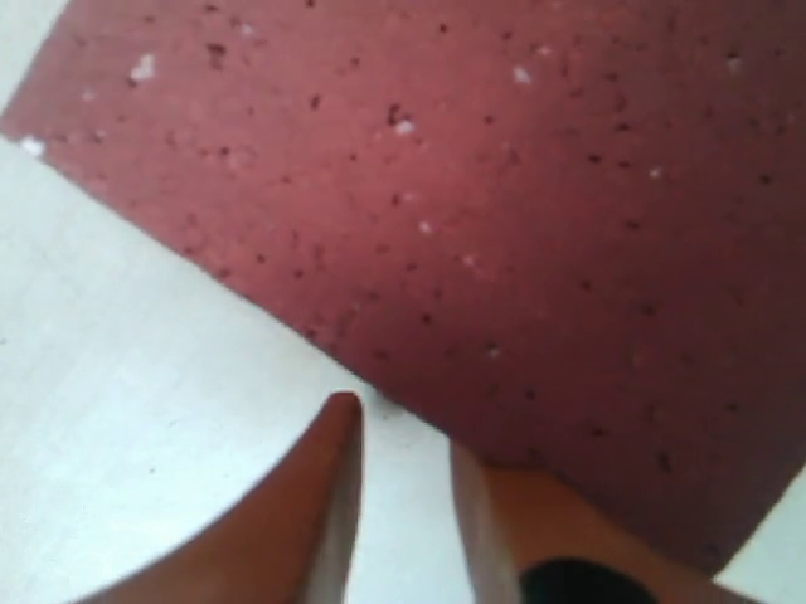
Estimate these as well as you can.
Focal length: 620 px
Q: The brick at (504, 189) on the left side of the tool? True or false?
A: False
